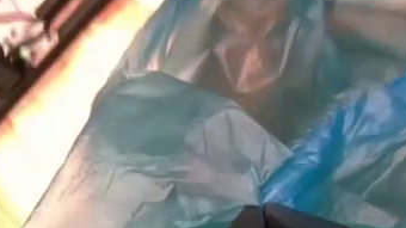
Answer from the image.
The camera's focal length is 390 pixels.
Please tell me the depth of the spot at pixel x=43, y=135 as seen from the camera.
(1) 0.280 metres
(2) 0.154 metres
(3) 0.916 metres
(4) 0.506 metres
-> 4
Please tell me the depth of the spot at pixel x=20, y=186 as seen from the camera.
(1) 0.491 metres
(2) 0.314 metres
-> 1
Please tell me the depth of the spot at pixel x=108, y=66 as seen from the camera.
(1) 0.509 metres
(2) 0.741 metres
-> 1
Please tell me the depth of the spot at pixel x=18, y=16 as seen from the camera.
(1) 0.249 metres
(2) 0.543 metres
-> 2
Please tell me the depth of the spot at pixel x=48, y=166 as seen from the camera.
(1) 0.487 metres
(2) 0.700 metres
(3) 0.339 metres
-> 1
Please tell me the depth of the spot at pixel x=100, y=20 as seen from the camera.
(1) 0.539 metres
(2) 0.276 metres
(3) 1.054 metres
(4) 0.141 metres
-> 1
